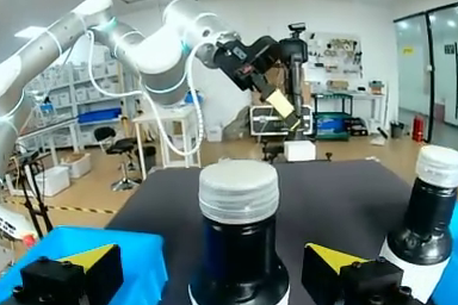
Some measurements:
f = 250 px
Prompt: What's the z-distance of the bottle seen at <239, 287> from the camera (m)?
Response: 0.119 m

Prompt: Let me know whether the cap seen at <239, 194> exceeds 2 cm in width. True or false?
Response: true

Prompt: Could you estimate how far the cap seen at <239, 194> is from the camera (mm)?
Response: 109 mm

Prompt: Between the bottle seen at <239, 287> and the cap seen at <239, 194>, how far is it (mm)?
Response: 52 mm

